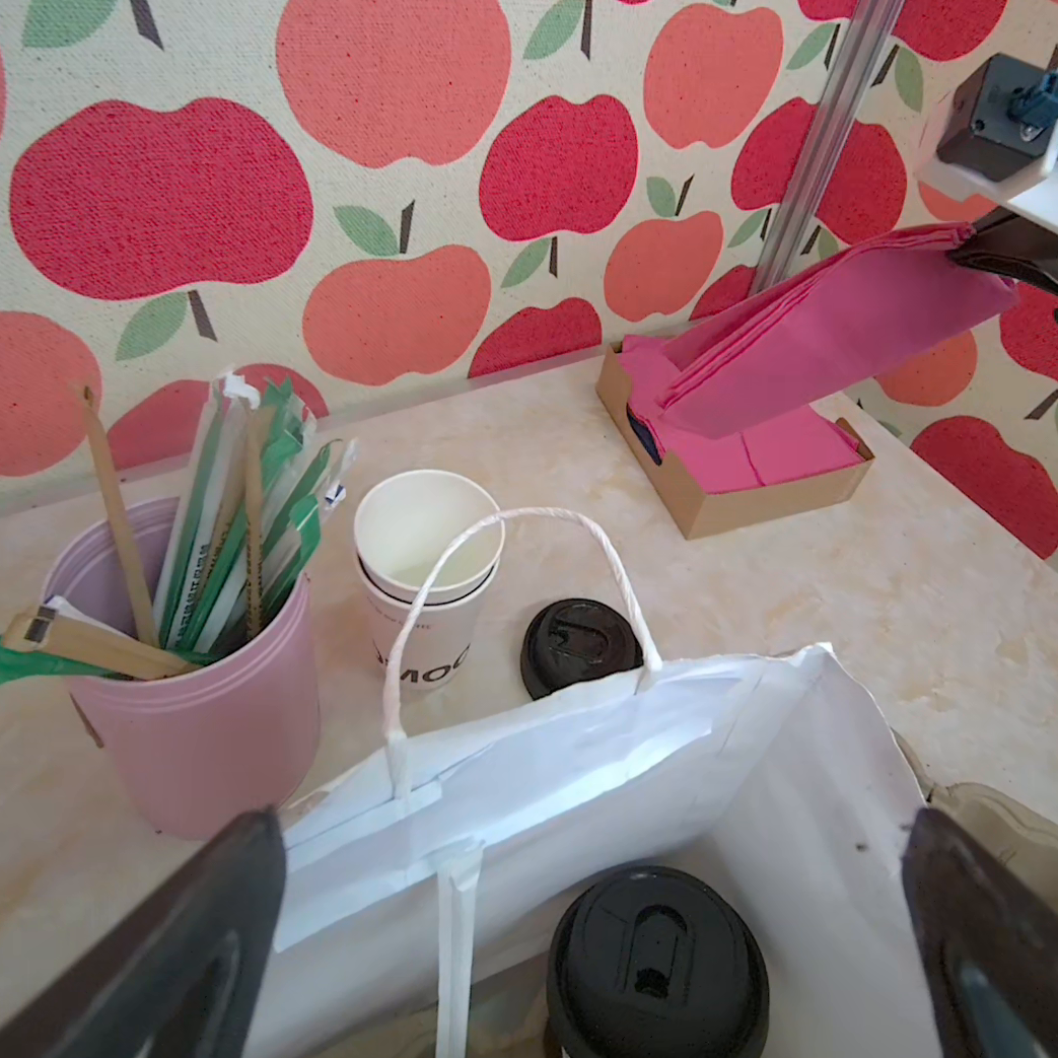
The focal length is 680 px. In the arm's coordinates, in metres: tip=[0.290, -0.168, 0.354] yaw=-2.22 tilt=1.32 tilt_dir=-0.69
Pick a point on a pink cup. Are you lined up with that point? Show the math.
Pink cup: pixel (210, 736)
Going straight down, the gripper lands: below the image
Offset right in the image ~ -0.138 m
Offset up in the image ~ 0.125 m
Image right, in the arm's axes = (cos(yaw), sin(yaw)) = (cos(-2.22), sin(-2.22)) = (-0.605, -0.797)
Image up, in the arm's axes = (-sin(yaw), cos(yaw)) = (0.797, -0.605)
Move = offset right * image right + offset up * image up = -0.138 * (-0.605, -0.797) + 0.125 * (0.797, -0.605) = (0.183, 0.034) m
Target = tip + move = (0.290, -0.168) + (0.183, 0.034) = (0.473, -0.134) m
Length of the move = sqrt(0.183**2 + 0.034**2) = 0.186 m
Lined up (within 0.02 m)? 0.186 >= 0.02, so no
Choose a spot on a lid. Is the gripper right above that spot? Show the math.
Lid: pixel (655, 978)
Going straight down, the gripper lands: below the image
Offset right in the image ~ 0.066 m
Offset up in the image ~ 0.036 m
Image right, in the arm's axes = (cos(yaw), sin(yaw)) = (cos(-2.22), sin(-2.22)) = (-0.605, -0.797)
Image up, in the arm's axes = (-sin(yaw), cos(yaw)) = (0.797, -0.605)
Move = offset right * image right + offset up * image up = 0.066 * (-0.605, -0.797) + 0.036 * (0.797, -0.605) = (-0.011, -0.074) m
Target = tip + move = (0.290, -0.168) + (-0.011, -0.074) = (0.279, -0.242) m
Length of the move = sqrt((-0.011)**2 + (-0.074)**2) = 0.075 m
Lined up (within 0.02 m)? 0.075 >= 0.02, so no
